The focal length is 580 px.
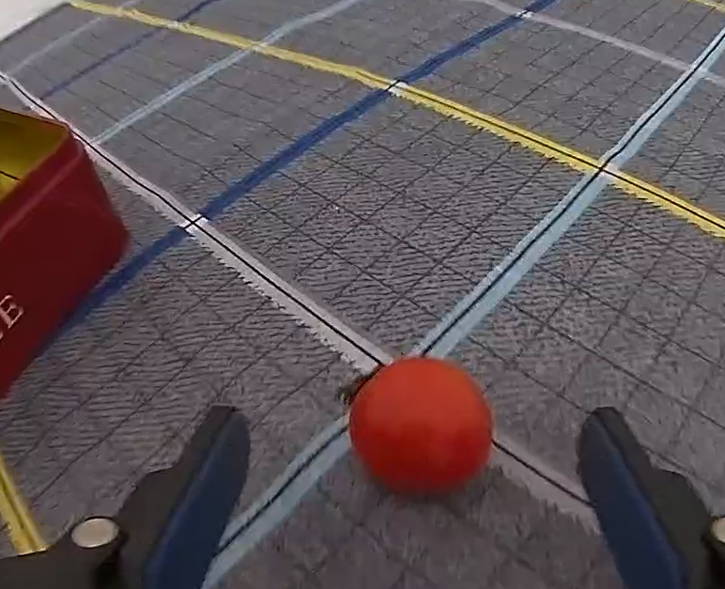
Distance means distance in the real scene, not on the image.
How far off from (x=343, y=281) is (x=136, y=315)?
0.230ft

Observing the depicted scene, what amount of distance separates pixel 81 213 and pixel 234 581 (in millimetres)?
127

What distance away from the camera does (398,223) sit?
0.190 meters

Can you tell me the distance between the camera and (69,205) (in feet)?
0.570

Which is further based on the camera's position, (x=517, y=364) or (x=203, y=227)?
(x=203, y=227)

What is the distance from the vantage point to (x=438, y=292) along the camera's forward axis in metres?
0.169

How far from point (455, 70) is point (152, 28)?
0.765ft

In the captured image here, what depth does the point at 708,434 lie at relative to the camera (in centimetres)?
12.5

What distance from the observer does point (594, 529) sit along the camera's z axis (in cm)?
11.7

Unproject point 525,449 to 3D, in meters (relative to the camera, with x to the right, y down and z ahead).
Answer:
(0.039, 0.038, 0.133)

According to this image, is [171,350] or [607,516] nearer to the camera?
[607,516]

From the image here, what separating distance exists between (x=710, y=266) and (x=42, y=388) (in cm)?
21.8

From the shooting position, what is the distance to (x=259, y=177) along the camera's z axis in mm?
219

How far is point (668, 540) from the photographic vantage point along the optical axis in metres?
0.069

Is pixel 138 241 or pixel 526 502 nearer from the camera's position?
pixel 526 502

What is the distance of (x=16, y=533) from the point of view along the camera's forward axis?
0.440 ft

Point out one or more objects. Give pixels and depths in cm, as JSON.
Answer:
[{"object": "lone red fruit", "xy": [422, 424], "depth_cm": 11.7}, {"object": "blue-grey plaid cloth", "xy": [699, 192], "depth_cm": 18.0}]

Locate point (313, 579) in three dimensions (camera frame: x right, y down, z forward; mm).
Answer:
(-12, 65, 120)
